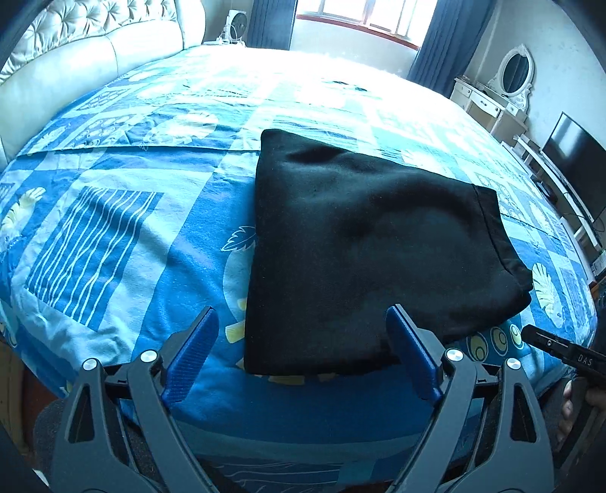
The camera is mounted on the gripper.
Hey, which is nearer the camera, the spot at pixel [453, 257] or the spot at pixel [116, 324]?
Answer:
the spot at pixel [116, 324]
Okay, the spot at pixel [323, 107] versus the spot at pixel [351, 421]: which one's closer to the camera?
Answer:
the spot at pixel [351, 421]
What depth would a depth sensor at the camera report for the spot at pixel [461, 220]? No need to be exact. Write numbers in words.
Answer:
one hundred ninety-nine millimetres
